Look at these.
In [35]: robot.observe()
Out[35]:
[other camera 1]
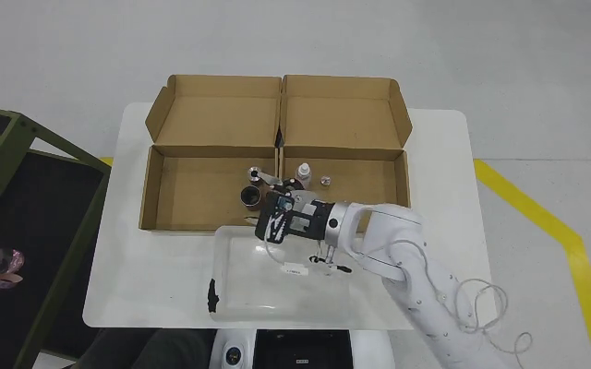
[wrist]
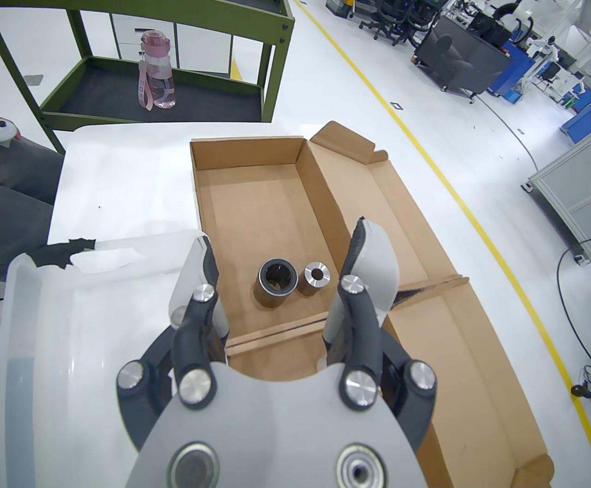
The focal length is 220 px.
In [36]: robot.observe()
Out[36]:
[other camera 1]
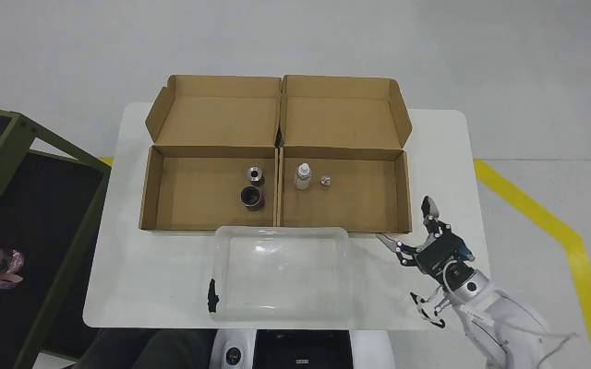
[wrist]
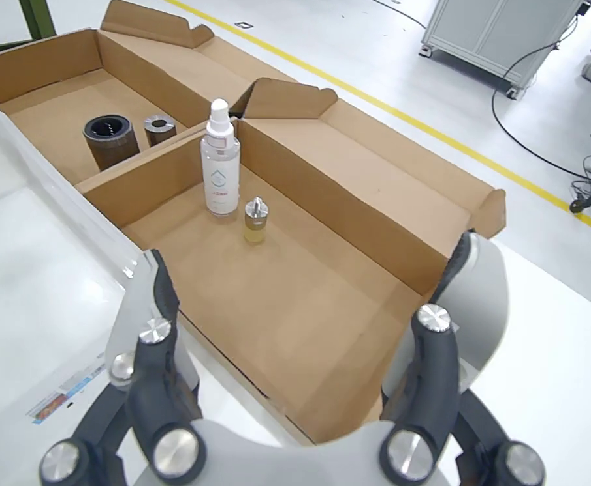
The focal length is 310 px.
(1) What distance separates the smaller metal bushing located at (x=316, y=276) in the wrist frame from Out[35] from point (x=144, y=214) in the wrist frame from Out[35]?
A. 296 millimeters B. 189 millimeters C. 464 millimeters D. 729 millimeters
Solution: A
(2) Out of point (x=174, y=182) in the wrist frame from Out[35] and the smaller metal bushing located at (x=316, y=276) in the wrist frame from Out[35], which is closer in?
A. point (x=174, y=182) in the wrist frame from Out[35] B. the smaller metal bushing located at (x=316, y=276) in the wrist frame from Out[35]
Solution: B
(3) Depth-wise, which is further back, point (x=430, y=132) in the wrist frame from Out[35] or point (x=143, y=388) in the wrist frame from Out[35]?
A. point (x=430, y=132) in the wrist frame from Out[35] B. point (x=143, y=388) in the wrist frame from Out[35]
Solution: A
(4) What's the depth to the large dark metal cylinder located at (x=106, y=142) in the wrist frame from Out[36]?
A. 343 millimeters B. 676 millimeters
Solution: A
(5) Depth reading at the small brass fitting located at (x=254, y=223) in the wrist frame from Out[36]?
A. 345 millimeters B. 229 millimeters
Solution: A
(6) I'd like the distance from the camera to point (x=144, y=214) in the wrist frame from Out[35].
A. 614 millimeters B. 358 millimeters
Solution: B
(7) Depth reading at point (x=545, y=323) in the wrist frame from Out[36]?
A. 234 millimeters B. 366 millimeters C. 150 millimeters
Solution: B
